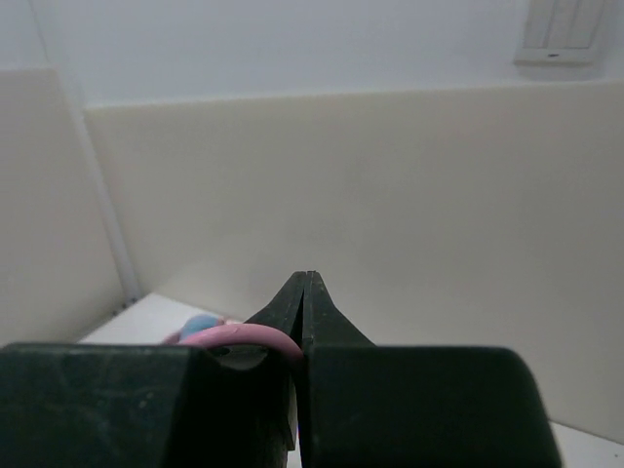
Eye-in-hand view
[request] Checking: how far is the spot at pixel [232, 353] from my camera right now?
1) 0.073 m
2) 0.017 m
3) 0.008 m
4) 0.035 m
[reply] 1
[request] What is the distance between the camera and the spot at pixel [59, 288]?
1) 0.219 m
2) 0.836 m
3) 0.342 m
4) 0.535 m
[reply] 2
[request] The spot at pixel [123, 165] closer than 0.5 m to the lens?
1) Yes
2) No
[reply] 2
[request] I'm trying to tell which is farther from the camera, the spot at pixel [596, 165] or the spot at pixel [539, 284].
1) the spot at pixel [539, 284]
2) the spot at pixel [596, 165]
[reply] 1
